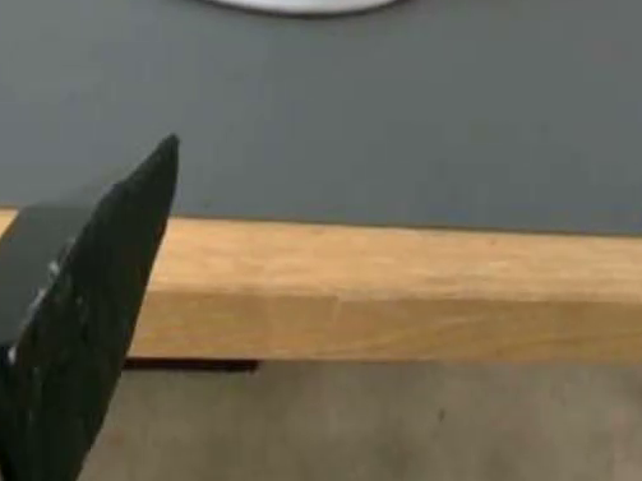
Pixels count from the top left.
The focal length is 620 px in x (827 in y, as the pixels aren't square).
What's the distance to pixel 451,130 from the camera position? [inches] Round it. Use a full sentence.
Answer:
The camera is separated from pixel 451,130 by 10 inches.
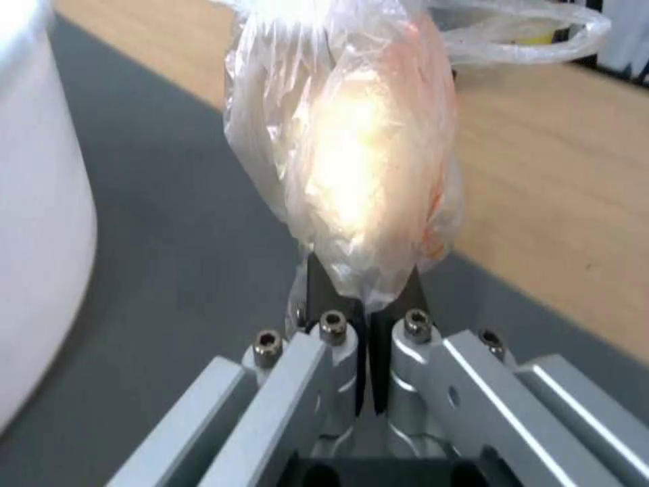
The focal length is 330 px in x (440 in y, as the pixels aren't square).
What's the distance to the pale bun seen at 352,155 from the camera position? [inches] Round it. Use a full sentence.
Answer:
The camera is separated from the pale bun seen at 352,155 by 4 inches.
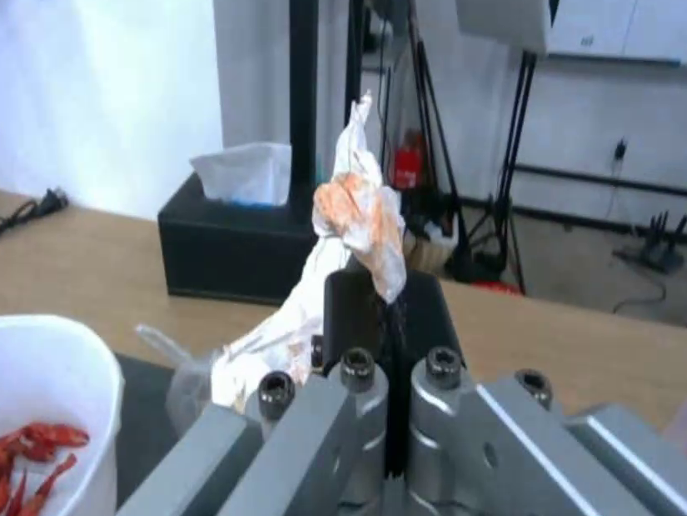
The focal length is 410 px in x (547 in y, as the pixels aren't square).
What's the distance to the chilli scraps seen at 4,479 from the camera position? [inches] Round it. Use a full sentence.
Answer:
The camera is separated from the chilli scraps seen at 4,479 by 13 inches.
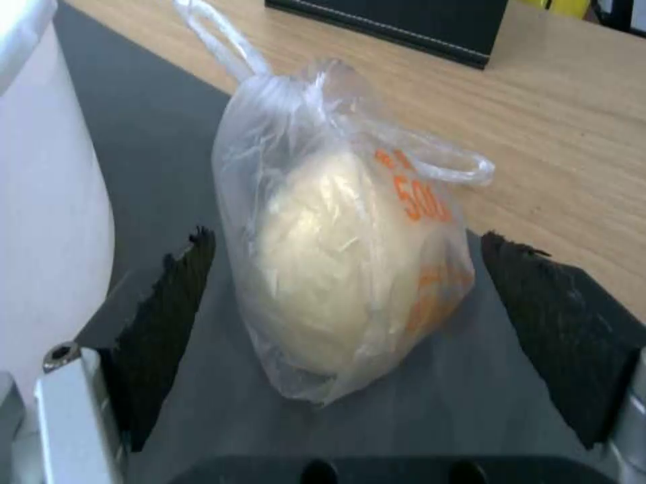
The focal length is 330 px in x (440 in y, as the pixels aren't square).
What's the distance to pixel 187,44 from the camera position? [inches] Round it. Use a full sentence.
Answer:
The camera is separated from pixel 187,44 by 10 inches.
